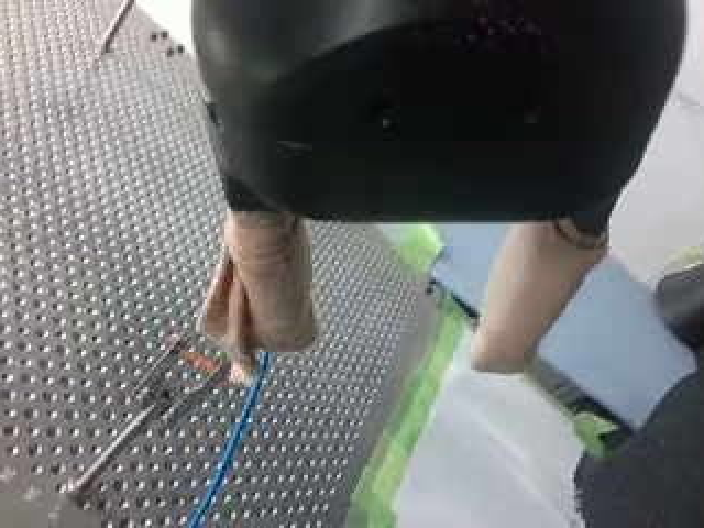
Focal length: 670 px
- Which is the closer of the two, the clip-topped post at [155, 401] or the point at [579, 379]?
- The clip-topped post at [155, 401].
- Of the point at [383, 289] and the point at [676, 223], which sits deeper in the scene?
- The point at [676, 223].
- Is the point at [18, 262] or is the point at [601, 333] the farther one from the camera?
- The point at [601, 333].
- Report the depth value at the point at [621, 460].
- Approx. 914 millimeters.
